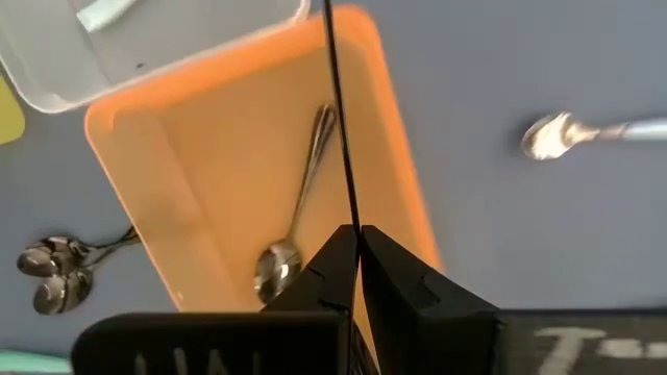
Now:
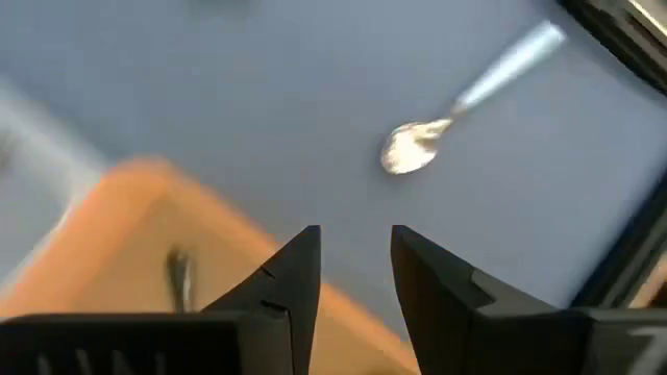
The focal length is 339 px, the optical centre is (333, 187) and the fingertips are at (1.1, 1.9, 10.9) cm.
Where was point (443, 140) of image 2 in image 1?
[578, 146]
